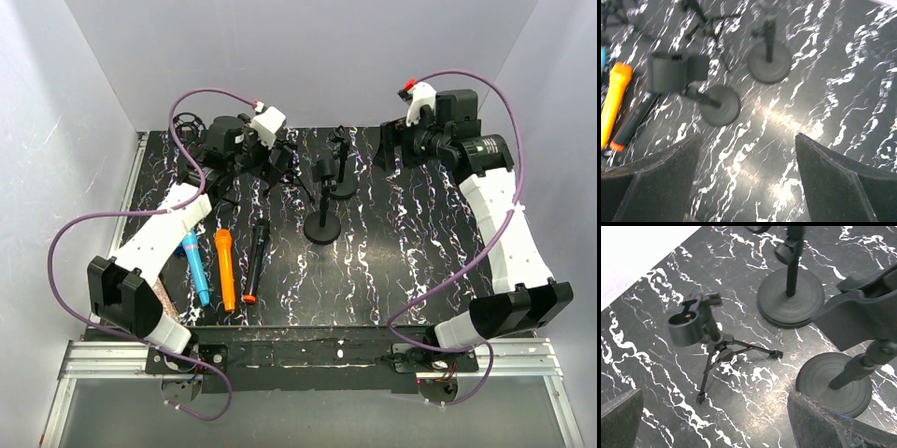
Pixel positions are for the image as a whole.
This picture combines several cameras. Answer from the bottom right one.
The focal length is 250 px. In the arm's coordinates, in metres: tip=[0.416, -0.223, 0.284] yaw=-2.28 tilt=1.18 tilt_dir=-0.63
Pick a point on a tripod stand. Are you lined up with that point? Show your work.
Tripod stand: pixel (710, 348)
Going straight down, the gripper lands at: (747, 426)
Gap right in the picture ≈ -0.041 m
Gap up in the picture ≈ 0.100 m
Picture right, in the arm's axes = (cos(yaw), sin(yaw)) = (cos(-2.28), sin(-2.28)) = (-0.651, -0.759)
Picture up, in the arm's axes = (-sin(yaw), cos(yaw)) = (0.759, -0.651)
Move = gap right × picture right + gap up × picture up = -0.041 × (-0.651, -0.759) + 0.100 × (0.759, -0.651) = (0.103, -0.034) m
New position = tip + move = (0.416, -0.223) + (0.103, -0.034) = (0.519, -0.257) m
Distance to move = √(0.103² + (-0.034)²) = 0.108 m
Lined up (within 0.02 m)? 0.108 ≥ 0.02, so no
